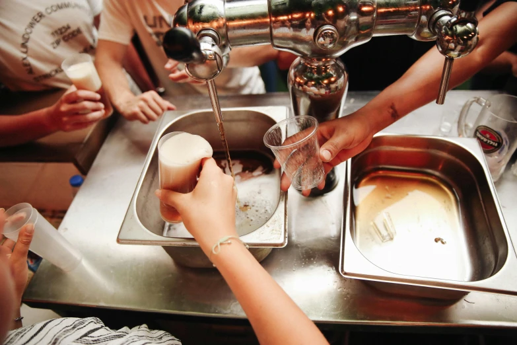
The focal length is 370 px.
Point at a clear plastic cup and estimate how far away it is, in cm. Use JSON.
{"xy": [175, 178], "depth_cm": 55.1}
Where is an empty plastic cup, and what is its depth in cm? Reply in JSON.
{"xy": [41, 236], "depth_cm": 62.2}
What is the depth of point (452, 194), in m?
0.735
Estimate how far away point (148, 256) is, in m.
0.701
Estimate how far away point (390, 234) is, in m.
0.673
